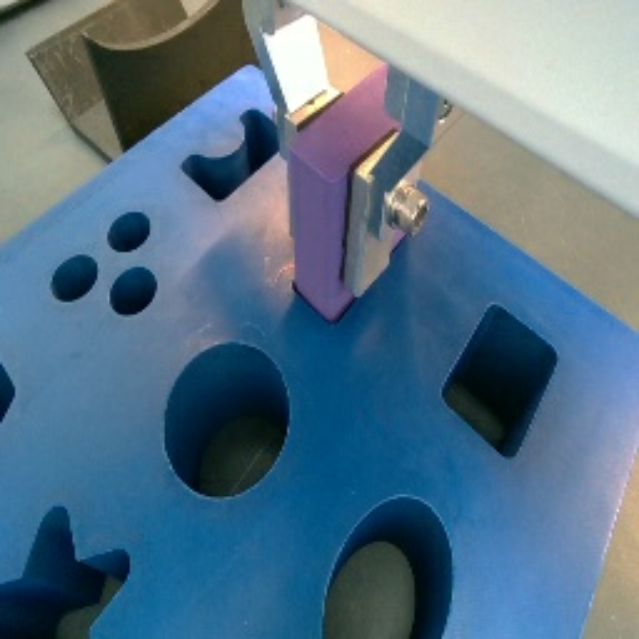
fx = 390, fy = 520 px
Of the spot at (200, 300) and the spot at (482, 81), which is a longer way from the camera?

the spot at (200, 300)

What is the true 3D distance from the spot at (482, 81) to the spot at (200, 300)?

11.6 centimeters

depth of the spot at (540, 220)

24.8 centimeters

